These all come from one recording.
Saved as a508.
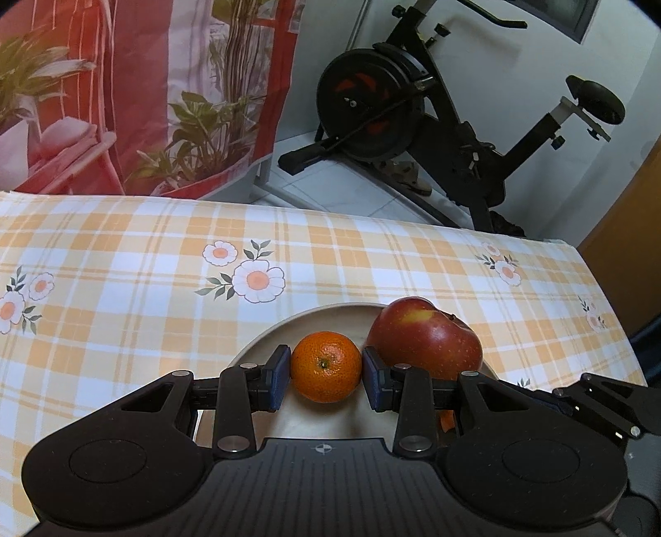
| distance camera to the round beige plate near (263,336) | 16 cm. |
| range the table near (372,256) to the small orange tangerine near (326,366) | 14 cm. |
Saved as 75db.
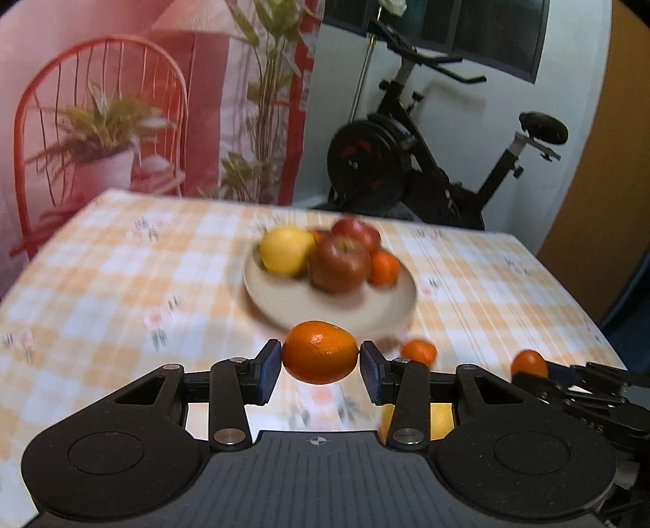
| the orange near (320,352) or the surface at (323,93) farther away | The surface at (323,93). |
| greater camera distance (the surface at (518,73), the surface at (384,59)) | The surface at (384,59). |
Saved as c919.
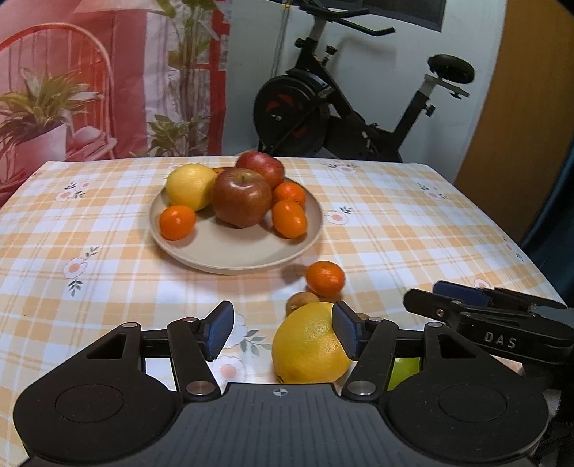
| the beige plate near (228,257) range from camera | 27 cm. |
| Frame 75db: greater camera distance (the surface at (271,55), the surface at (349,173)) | The surface at (349,173). |
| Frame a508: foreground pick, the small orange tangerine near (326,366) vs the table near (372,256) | The small orange tangerine. |
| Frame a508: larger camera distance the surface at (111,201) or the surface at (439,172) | The surface at (439,172). |
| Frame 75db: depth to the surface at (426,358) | 26 cm. |
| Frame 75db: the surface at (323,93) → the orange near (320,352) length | 154 cm. |
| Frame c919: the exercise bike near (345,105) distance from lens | 115 cm. |
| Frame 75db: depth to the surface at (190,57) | 50 cm. |
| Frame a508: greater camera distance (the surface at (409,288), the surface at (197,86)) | The surface at (197,86). |
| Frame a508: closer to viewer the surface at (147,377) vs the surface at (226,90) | The surface at (147,377). |
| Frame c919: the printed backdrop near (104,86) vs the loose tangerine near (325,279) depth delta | 25 cm. |
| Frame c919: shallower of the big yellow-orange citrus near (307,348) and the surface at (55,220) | The big yellow-orange citrus near (307,348). |
